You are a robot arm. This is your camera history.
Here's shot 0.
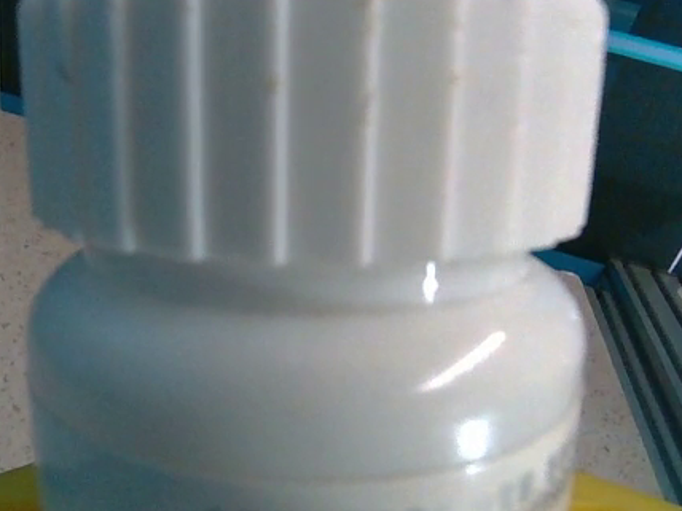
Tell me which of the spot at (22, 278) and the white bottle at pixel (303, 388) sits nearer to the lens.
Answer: The white bottle at pixel (303, 388)
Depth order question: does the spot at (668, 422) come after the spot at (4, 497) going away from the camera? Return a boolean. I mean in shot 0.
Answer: True
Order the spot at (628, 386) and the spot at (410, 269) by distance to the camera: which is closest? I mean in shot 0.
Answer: The spot at (410, 269)
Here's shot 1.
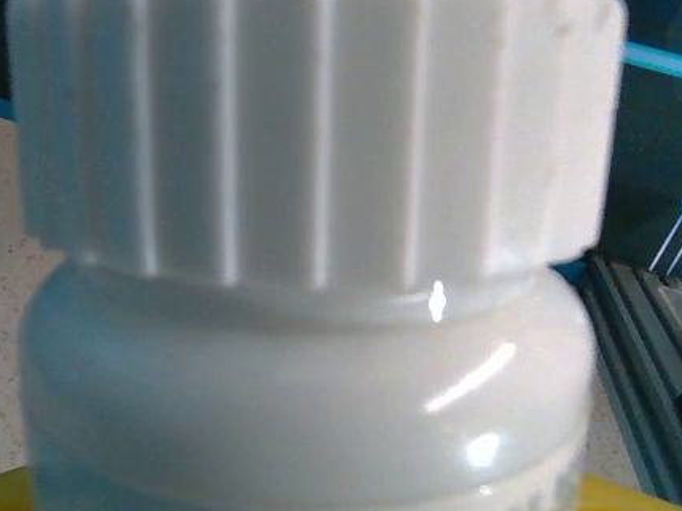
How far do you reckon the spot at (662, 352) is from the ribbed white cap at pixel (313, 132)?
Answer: 22.9 inches
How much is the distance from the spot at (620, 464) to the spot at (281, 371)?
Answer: 17.3 inches
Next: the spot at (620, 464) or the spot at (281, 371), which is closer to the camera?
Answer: The spot at (281, 371)
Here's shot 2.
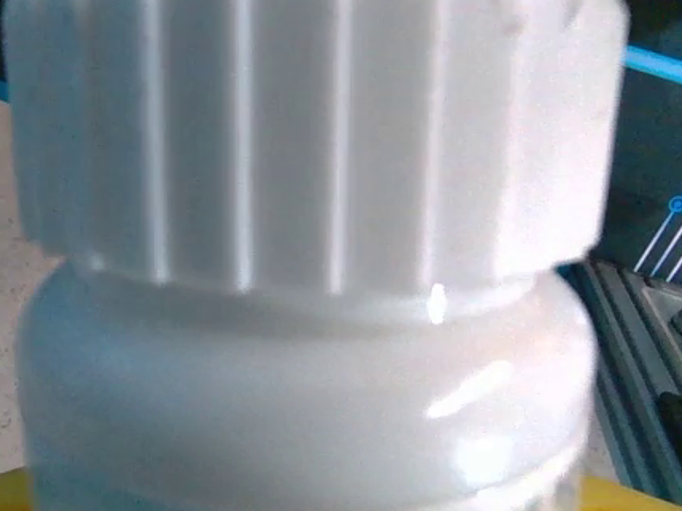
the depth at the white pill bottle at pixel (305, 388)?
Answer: 1.9 inches
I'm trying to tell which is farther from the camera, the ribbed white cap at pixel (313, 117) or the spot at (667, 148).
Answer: The spot at (667, 148)
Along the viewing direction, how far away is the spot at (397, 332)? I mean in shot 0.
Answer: 1.9 inches
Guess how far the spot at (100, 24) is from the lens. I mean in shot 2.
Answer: 1.8 inches
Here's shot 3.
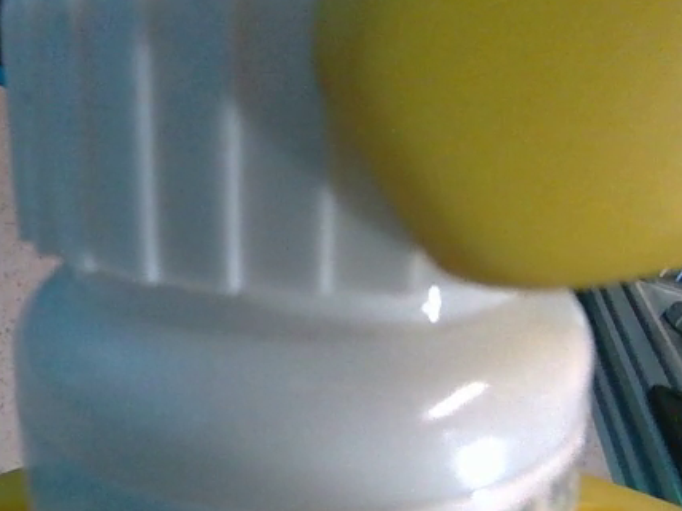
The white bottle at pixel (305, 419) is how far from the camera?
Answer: 1.8 inches
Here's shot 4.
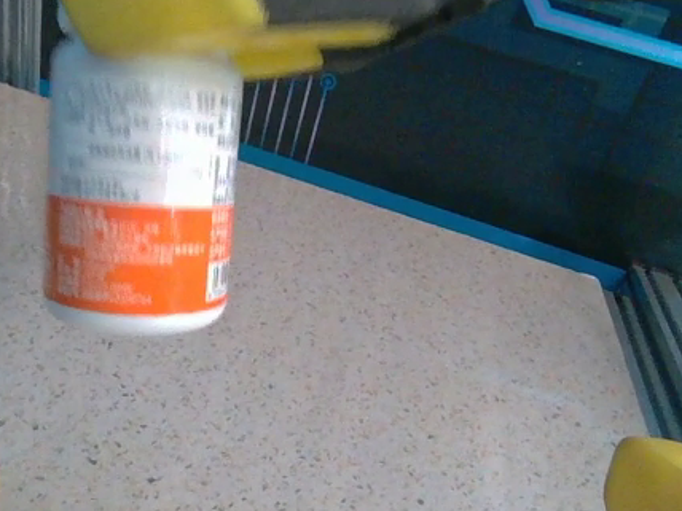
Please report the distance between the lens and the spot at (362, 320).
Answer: 18.3 inches
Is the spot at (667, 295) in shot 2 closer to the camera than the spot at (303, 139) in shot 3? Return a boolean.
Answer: False
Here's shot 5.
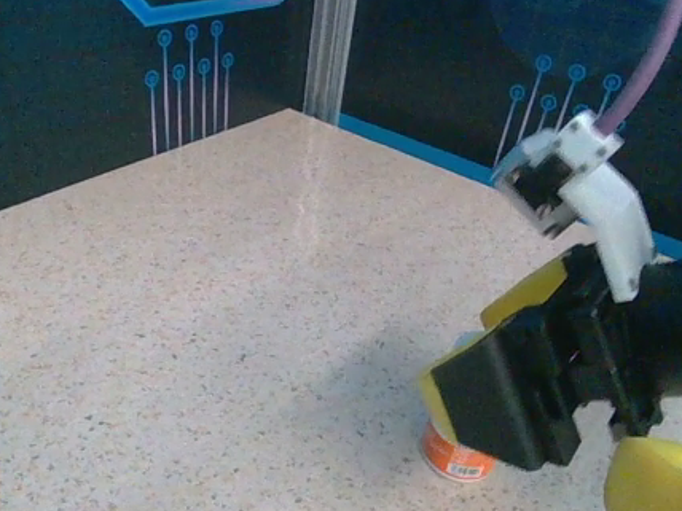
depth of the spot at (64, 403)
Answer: 14.6 inches
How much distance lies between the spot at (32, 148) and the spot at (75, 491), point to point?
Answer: 13.4 inches
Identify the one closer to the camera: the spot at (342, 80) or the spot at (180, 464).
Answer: The spot at (180, 464)
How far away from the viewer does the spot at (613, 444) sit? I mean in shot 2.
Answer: 18.3 inches
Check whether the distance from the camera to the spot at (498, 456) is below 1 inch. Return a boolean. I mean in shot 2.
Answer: False
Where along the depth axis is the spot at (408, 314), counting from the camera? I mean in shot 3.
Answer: 1.9 inches
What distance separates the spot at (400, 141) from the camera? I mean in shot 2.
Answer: 1.8 inches
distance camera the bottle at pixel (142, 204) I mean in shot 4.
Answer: 4.9 inches
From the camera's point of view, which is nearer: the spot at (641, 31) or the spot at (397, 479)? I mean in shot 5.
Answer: The spot at (397, 479)
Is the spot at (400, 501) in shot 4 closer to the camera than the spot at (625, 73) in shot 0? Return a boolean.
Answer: True
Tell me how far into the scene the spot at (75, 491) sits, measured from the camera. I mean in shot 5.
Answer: 12.8 inches
